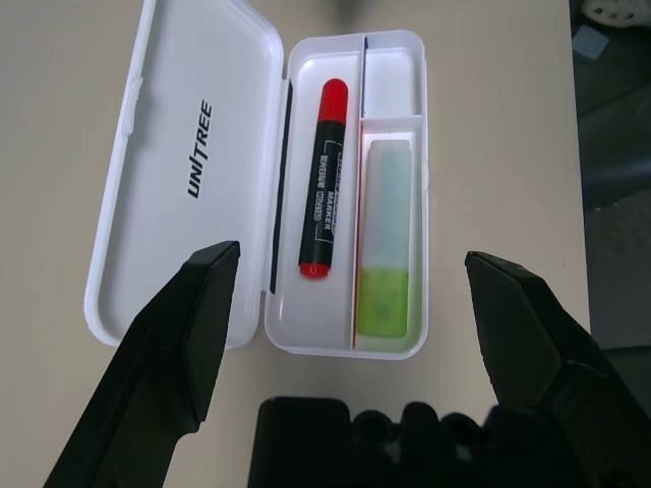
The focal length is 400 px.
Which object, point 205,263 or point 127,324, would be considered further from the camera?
point 127,324

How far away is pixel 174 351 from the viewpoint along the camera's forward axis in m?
0.078

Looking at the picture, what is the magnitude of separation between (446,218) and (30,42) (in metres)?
0.367

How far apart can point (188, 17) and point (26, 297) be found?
0.684ft

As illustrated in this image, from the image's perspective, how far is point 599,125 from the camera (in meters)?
0.382

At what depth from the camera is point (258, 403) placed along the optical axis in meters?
0.219

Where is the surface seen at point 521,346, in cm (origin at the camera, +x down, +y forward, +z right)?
(2.2, 9.0, 4.5)

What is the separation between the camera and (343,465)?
0.057m

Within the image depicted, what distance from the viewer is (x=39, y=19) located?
33.9 centimetres

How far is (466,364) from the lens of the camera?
20.2 cm

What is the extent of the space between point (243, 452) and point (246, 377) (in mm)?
39

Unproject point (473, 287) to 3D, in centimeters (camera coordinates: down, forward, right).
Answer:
(1.2, 11.6, 4.3)

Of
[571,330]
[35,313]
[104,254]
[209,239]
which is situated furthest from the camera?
[35,313]

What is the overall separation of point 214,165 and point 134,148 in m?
0.044

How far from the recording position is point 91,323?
0.158m

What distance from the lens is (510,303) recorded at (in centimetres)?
9.6

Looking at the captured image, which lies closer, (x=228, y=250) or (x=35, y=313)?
(x=228, y=250)

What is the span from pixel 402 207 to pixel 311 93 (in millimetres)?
100

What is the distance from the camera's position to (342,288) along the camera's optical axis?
22.2 cm

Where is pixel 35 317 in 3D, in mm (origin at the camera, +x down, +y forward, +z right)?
(47, 261, -189)

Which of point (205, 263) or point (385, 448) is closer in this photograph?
point (385, 448)

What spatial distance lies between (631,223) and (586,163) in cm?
66.2

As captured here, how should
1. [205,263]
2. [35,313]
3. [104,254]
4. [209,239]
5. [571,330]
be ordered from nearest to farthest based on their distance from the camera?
[571,330]
[205,263]
[104,254]
[209,239]
[35,313]
